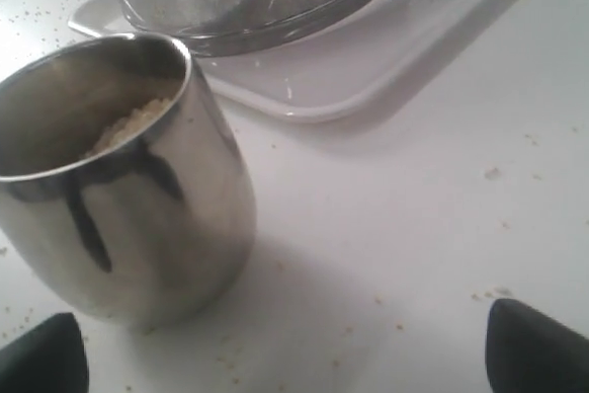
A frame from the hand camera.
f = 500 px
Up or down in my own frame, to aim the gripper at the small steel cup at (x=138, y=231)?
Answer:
Up
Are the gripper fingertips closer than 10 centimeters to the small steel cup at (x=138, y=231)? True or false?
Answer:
True
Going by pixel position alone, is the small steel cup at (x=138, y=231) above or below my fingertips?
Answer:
Above
